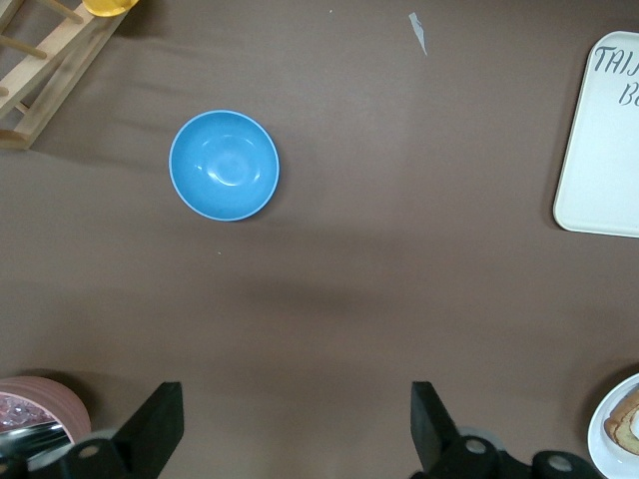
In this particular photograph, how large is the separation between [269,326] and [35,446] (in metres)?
0.373

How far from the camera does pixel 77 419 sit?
531mm

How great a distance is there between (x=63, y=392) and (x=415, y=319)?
1.703 ft

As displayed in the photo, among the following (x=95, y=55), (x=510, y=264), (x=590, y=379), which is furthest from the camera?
(x=590, y=379)

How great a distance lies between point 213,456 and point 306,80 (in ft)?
1.937

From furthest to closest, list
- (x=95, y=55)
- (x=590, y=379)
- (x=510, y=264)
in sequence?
1. (x=590, y=379)
2. (x=510, y=264)
3. (x=95, y=55)

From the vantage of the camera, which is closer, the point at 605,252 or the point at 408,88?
the point at 408,88

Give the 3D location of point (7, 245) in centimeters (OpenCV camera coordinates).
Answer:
(-44.2, 0.3, 53.7)

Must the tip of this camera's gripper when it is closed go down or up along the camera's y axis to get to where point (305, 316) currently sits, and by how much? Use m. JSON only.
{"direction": "down", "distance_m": 0.046}

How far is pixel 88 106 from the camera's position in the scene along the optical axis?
50.1cm

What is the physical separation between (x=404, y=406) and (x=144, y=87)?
59.8 centimetres

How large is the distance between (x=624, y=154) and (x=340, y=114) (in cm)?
40.3

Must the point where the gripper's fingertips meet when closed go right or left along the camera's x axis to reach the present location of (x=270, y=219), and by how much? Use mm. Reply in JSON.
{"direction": "left", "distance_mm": 63}

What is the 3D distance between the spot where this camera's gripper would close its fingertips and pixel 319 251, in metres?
0.393

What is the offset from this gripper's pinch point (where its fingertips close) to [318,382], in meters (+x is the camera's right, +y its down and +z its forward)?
(0.003, 0.152, 0.433)

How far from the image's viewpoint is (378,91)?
1.672 ft

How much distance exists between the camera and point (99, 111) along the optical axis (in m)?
0.503

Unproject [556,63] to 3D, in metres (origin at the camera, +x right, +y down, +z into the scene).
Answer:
(0.311, -0.241, 0.510)

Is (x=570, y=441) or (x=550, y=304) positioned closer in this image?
(x=550, y=304)

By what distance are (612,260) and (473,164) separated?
0.866 ft

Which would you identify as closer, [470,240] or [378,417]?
[470,240]

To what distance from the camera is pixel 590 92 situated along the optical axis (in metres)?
0.518

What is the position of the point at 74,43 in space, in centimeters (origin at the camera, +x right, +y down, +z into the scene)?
(-28.7, -23.2, 44.3)

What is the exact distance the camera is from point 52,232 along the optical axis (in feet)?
1.754

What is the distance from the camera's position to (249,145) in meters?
0.502

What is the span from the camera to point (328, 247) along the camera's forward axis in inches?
21.77

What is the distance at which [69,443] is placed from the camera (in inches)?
21.88
